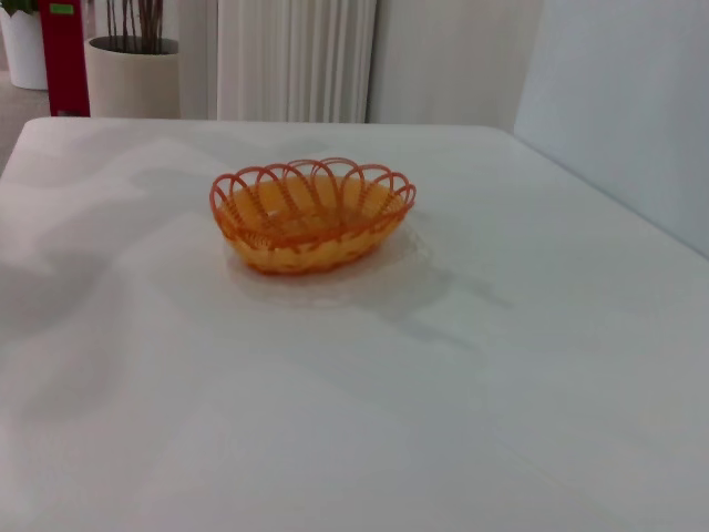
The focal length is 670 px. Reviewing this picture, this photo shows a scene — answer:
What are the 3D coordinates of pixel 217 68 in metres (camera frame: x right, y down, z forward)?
(-0.428, -0.591, 2.005)

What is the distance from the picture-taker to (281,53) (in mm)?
1895

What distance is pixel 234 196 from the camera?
544 millimetres

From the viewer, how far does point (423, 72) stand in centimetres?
162.9

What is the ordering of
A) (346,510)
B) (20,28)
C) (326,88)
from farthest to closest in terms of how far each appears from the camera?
1. (20,28)
2. (326,88)
3. (346,510)

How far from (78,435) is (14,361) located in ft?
0.252

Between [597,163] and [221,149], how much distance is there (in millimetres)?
420

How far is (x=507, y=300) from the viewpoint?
501mm

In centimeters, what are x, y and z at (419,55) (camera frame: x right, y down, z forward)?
(14.1, -51.8, 165.1)

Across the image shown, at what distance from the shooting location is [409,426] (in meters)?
0.365

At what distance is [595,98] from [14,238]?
23.66 inches

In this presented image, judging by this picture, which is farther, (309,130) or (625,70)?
(309,130)

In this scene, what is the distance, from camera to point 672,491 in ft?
1.130

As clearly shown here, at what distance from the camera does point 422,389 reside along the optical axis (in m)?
0.395

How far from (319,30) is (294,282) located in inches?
60.36

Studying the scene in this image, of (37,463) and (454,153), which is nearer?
(37,463)

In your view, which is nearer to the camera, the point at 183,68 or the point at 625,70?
the point at 625,70

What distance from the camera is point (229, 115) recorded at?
1990mm

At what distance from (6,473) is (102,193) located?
1.118 ft

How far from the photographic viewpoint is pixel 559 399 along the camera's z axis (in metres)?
0.400

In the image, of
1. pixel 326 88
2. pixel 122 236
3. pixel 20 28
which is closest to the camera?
pixel 122 236

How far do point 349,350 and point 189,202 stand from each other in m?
0.257

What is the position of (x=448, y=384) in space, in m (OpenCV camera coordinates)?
(0.052, 0.070, 0.402)
